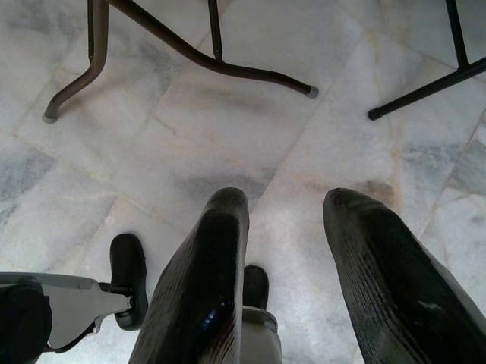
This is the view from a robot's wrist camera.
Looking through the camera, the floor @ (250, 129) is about 69.4 cm away.
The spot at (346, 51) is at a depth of 72.0 cm.
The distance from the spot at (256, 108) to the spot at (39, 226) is 55.8 cm.
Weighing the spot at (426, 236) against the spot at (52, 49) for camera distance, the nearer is the spot at (426, 236).
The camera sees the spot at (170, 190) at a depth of 67.6 cm.
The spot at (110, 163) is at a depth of 69.4 cm.
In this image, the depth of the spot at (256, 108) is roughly 70.2 cm.
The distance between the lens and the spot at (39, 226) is 67.8 cm.
